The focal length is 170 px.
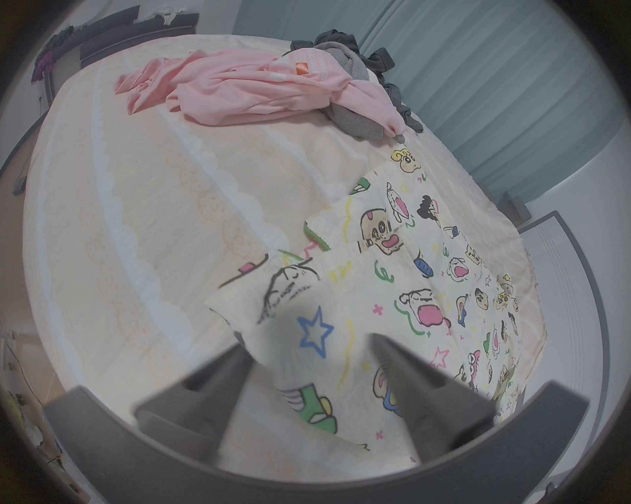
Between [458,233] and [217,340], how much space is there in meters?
0.329

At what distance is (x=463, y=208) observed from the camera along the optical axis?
13.33 inches

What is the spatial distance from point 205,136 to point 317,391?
206mm

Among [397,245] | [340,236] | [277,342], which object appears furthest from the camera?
[397,245]

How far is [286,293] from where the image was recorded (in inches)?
3.26

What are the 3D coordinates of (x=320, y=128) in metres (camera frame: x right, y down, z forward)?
(0.008, -0.155, 0.184)

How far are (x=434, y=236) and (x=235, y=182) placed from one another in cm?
20.5

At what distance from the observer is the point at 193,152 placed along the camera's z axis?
0.107m

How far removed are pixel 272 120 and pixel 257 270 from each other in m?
0.172

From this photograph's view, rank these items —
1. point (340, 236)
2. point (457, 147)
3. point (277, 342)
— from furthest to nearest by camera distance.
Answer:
point (457, 147) → point (340, 236) → point (277, 342)

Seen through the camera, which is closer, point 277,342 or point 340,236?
point 277,342

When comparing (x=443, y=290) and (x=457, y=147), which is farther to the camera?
(x=457, y=147)

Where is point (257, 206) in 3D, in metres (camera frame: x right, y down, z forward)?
(-0.040, -0.032, 0.113)

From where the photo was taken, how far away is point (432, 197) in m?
0.196

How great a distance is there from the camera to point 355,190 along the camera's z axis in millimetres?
149

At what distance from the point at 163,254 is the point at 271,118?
6.63 inches

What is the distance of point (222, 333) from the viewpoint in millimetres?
76

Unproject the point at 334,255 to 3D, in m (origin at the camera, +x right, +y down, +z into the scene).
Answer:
(0.012, 0.002, 0.108)

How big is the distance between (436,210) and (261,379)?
0.262m

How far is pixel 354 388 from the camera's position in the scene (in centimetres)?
8.0

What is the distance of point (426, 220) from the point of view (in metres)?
0.179

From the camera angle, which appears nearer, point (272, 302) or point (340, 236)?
point (272, 302)

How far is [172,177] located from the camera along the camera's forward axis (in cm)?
9.3
